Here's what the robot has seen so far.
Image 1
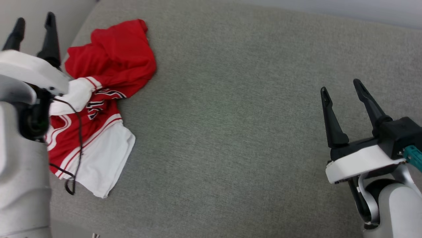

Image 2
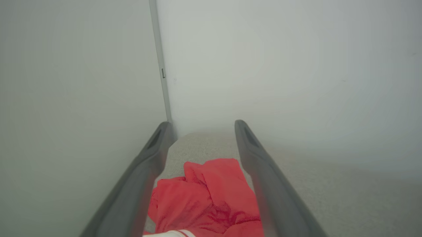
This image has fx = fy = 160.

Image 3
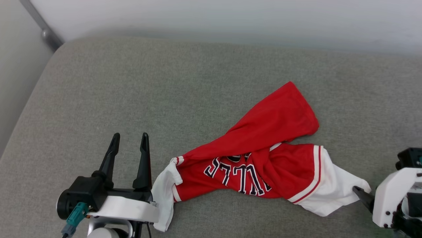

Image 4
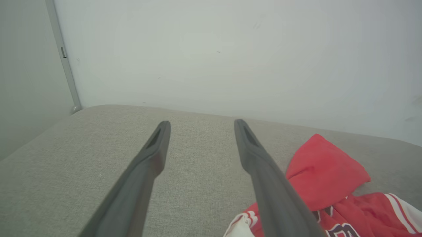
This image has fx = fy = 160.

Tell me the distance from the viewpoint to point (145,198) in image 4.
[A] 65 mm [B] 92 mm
A
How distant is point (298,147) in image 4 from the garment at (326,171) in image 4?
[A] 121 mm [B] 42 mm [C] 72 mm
A
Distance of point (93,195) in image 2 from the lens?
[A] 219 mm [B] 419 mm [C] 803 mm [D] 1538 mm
B
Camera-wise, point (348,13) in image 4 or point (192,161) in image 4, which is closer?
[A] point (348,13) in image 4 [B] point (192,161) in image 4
B
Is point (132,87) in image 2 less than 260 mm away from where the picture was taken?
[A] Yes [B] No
B
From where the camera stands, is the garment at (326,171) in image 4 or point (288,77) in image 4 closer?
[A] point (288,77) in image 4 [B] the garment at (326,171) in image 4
B
